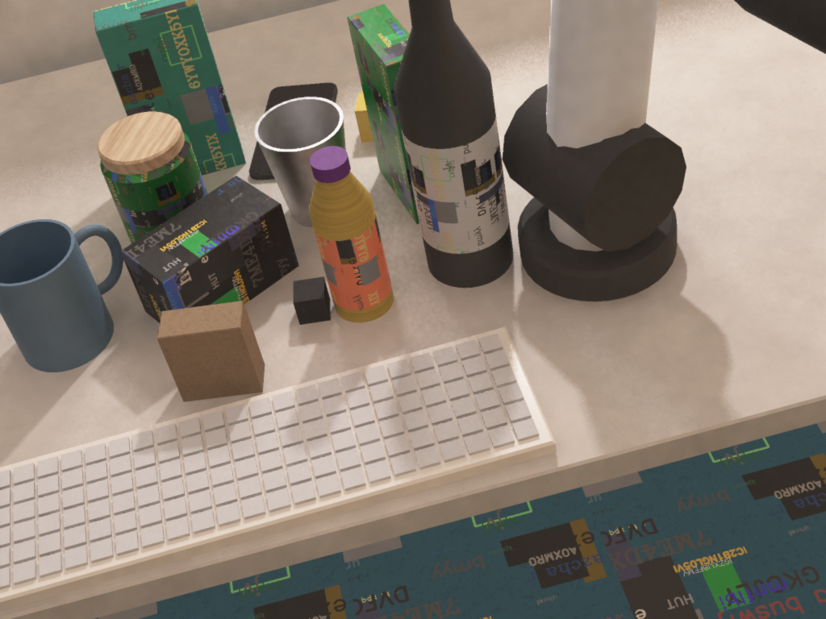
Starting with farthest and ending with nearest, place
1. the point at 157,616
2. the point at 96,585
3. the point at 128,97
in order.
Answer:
the point at 157,616, the point at 128,97, the point at 96,585

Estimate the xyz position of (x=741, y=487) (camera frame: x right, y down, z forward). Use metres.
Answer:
(0.505, 0.273, 1.924)

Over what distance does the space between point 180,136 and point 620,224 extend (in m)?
0.393

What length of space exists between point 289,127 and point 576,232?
0.981ft

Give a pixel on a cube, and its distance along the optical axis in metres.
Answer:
(311, 301), 1.055 metres

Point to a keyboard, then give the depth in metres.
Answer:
(264,465), 0.945 metres

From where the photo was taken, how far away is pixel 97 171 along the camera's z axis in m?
1.280

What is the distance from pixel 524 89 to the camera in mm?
1270

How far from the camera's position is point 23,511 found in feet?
3.113

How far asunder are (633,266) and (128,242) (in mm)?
482

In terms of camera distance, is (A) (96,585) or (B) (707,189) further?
(B) (707,189)

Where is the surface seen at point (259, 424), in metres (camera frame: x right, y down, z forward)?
(-0.120, 0.090, 0.976)

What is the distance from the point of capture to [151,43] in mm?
1139

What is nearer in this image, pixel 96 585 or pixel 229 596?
pixel 96 585

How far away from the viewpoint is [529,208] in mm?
1083

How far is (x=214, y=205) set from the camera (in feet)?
3.567

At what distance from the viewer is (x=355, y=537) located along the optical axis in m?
0.925

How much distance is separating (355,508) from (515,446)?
12.7cm

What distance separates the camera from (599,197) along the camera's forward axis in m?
0.958
